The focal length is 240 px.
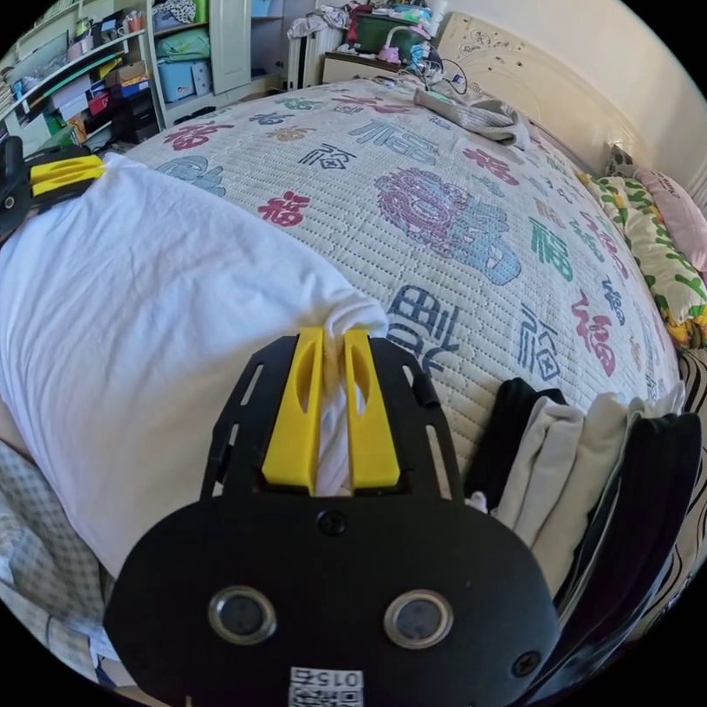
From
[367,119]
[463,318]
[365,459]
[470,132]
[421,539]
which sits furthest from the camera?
[470,132]

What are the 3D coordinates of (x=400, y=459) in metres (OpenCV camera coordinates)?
(0.014, 0.030, 0.065)

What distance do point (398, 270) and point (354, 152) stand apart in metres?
0.223

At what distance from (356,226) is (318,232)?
0.041 metres

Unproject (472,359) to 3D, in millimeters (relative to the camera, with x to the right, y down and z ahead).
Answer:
(104, 7, 200)

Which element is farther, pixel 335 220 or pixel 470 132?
pixel 470 132

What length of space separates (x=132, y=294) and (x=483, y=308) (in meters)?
0.322

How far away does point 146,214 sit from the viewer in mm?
176

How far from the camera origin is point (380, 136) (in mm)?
323

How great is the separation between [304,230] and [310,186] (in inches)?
2.93

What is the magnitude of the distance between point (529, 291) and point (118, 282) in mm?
437

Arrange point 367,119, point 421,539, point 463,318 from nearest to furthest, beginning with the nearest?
point 421,539 → point 463,318 → point 367,119

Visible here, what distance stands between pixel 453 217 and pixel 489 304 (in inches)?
5.11

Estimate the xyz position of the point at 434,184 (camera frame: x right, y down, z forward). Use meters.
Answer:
(0.122, -0.240, 0.288)

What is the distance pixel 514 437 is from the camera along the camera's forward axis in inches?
6.36

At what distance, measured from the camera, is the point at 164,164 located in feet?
0.735

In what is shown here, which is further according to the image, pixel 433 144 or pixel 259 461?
pixel 433 144

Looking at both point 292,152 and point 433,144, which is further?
point 433,144

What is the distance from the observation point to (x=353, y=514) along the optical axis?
4.9 cm

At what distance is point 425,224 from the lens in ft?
0.802

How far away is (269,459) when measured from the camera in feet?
0.207

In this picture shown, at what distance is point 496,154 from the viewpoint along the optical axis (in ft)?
1.394

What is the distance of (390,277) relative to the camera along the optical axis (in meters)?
0.215
